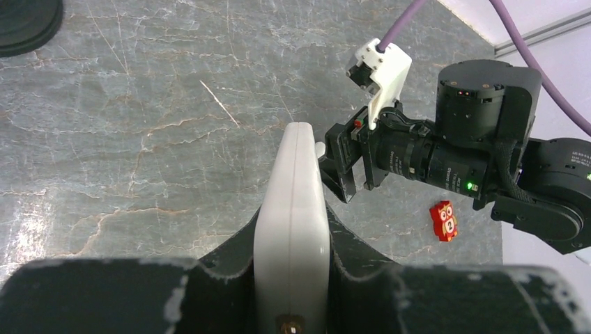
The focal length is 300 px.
**In this photo, does the red owl-faced block located at (443, 220) lie less than 87 cm from the point the shot was taken from?
A. Yes
B. No**
A. Yes

**In this photo, does the slim white plastic remote control located at (295, 174) lie less than 20 cm from the point the shot was taken from?
A. No
B. Yes**
B. Yes

**In this photo, does pixel (409, 147) lie less than 15 cm from the point the shot was taken from?
A. No
B. Yes**
A. No

